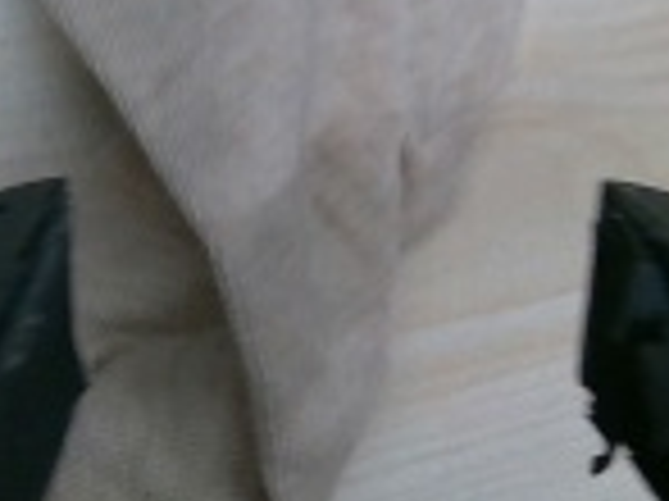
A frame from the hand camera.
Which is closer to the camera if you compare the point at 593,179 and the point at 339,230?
the point at 339,230

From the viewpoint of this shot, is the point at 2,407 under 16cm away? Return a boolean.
true

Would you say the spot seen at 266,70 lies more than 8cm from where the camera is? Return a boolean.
true

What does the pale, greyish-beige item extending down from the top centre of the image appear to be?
It appears to be a piece of soft fabric, possibly a sock or another garment.

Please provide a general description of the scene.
Soft, pale greyish-beige fabric runs down the middle of the view, with darker, brownish fabric to its left. A light surface with wood-like grain is visible on the right, and the dark fingers of a gripper appear at both sides. The image is rather blurry.

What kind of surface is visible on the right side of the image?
The surface is light in colour and has streaks resembling wood grain.

